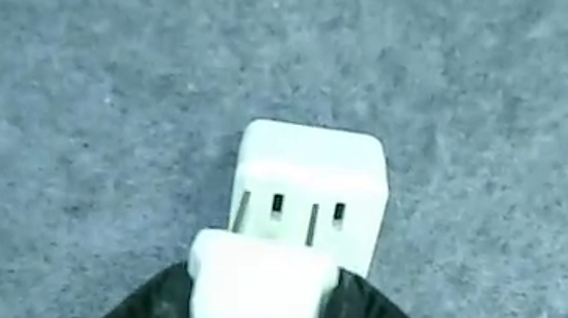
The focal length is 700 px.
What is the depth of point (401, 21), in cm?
14.2
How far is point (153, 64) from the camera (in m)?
0.147
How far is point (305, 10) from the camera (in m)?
0.142
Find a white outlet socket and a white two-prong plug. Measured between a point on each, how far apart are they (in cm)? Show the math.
White outlet socket: pixel (312, 184), depth: about 13.2 cm
White two-prong plug: pixel (255, 315), depth: about 11.6 cm
Offset across the image: about 2.3 cm
Depth offset = 13.2 - 11.6 = 1.6 cm
Straight-line distance = sqrt(offset across the image^2 + depth offset^2) = sqrt(2.3^2 + 1.6^2) = 2.8 cm
